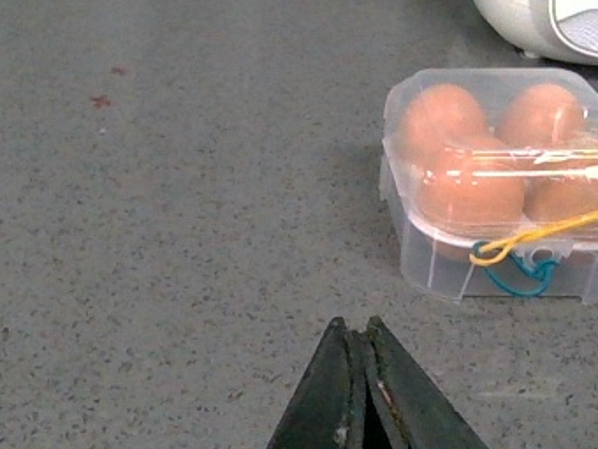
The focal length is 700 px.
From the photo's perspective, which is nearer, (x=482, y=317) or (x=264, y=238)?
(x=482, y=317)

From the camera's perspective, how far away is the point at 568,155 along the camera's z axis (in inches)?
10.27

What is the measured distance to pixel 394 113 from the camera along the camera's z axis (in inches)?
12.27

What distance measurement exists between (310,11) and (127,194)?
32.7 cm

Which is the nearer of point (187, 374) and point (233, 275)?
point (187, 374)

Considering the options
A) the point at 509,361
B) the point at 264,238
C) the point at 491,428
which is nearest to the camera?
the point at 491,428

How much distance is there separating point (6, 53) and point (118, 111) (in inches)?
5.09

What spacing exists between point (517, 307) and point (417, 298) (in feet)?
0.132

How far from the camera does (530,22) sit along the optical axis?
0.484 m

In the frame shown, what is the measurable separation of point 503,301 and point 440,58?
27.6cm

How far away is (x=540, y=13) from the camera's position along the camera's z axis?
1.537 ft

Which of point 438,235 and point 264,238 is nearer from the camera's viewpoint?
point 438,235

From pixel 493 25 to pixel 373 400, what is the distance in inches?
19.73

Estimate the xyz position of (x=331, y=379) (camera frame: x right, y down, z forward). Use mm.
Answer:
(4, 18, 84)

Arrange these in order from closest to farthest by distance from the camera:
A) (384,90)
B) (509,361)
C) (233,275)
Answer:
(509,361)
(233,275)
(384,90)

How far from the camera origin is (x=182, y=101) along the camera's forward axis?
0.430 m

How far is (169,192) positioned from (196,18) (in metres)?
0.276

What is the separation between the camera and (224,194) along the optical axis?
1.122ft

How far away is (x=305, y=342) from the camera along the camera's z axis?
260mm

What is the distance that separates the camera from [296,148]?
1.261 ft

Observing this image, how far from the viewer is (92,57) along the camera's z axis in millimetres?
483

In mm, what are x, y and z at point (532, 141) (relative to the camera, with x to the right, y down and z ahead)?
(96, -34, 289)

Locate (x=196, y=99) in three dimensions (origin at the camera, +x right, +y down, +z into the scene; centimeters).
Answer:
(-6.4, -7.8, 43.3)
